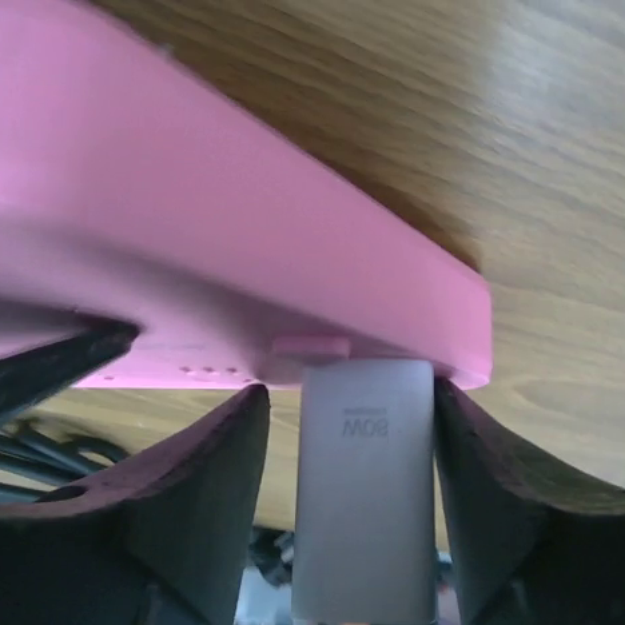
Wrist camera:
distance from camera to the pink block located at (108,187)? 63 millimetres
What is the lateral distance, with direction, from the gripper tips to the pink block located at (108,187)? left 26 millimetres
